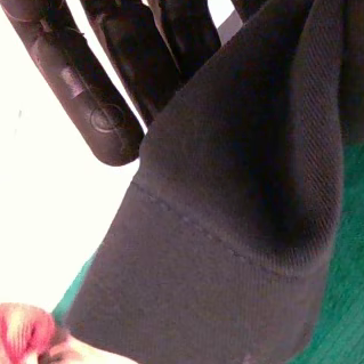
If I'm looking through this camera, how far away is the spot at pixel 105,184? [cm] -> 52.5cm or so.
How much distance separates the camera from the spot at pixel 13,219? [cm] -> Maybe 55.9cm.
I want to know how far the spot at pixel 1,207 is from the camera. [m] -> The spot at pixel 1,207 sits about 0.550m away.
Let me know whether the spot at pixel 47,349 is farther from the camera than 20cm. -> Yes
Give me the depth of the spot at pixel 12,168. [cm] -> Approximately 54.4cm.
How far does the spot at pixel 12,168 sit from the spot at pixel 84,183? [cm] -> About 8.2cm, straight-line.
